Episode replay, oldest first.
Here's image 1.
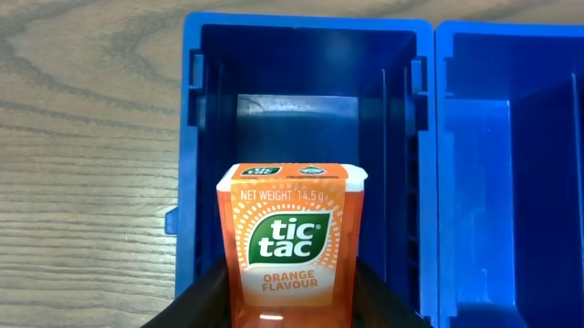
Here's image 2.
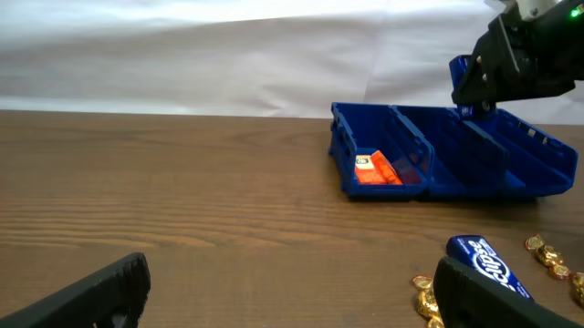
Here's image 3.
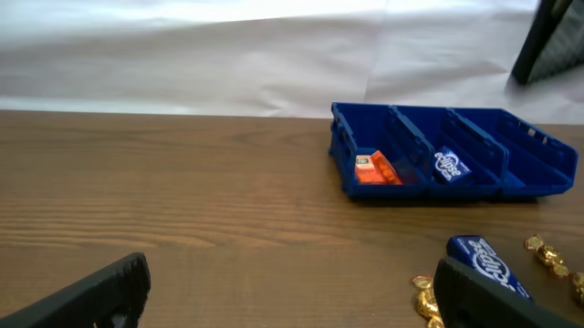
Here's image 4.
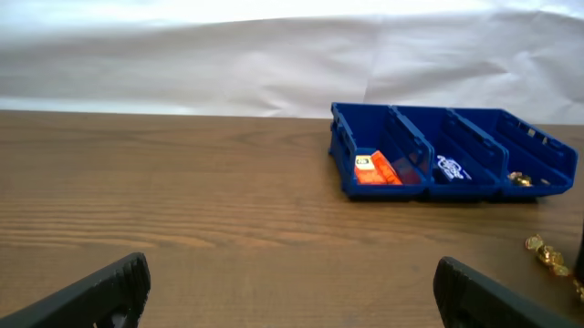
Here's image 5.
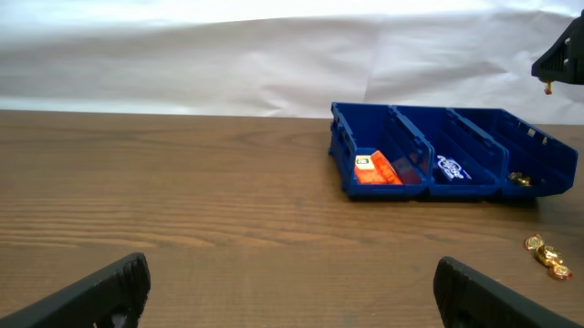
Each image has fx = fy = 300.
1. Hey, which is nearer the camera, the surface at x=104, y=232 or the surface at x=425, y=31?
surface at x=104, y=232
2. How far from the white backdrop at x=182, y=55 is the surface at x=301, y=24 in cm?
22.9
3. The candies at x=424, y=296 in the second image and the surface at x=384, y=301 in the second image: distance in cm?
3.7
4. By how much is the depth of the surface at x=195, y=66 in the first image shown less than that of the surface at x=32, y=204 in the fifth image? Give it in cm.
24.7
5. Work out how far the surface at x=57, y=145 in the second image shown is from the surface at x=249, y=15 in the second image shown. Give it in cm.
39.4
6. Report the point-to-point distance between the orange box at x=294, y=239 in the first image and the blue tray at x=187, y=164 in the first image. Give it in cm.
5.4
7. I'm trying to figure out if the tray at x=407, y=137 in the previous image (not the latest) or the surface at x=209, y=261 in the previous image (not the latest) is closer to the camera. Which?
surface at x=209, y=261 in the previous image (not the latest)
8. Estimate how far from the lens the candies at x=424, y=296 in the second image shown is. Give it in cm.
27.3
